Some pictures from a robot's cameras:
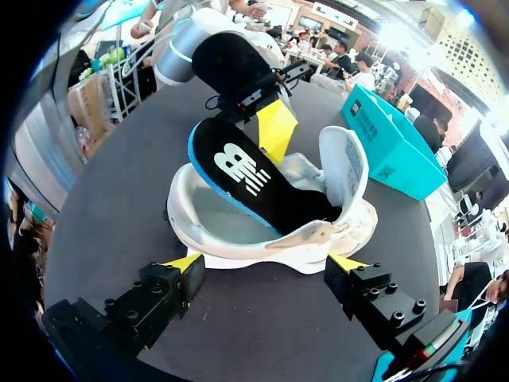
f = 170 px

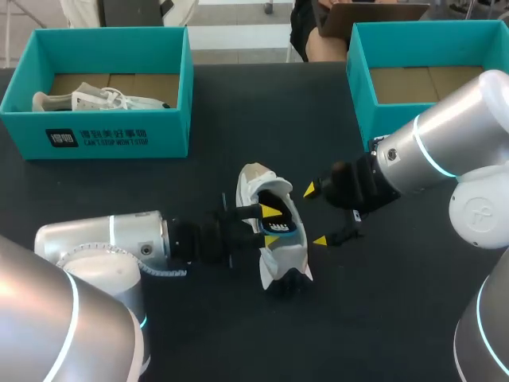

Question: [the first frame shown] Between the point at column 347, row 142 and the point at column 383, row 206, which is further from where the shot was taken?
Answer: The point at column 383, row 206.

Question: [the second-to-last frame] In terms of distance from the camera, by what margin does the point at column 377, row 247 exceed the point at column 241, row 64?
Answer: 130 mm.

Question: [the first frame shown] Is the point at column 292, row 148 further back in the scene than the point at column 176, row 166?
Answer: Yes.

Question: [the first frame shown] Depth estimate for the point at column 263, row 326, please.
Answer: 159 mm.

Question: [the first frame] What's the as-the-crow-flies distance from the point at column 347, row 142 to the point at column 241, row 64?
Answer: 128 mm.

